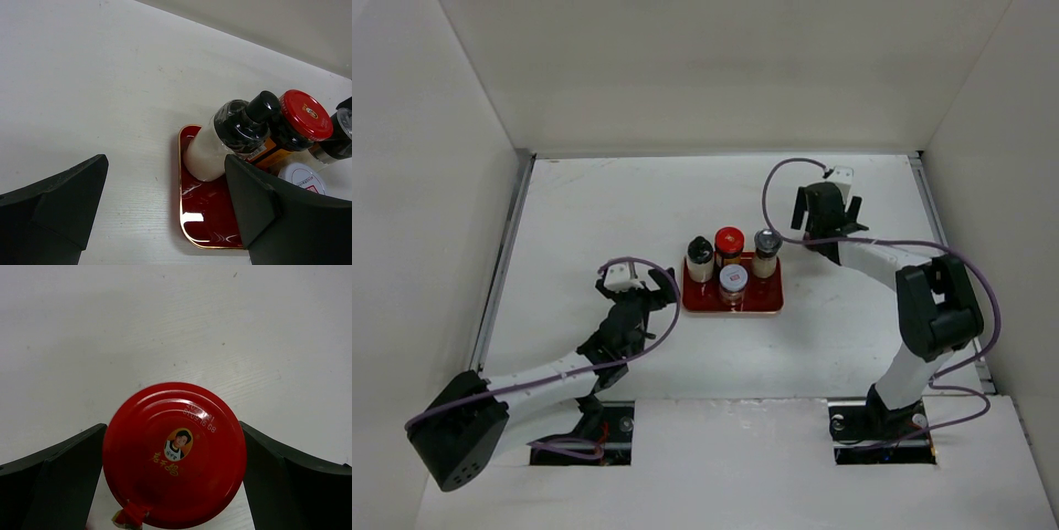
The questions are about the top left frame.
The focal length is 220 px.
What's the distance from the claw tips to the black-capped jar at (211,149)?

110 millimeters

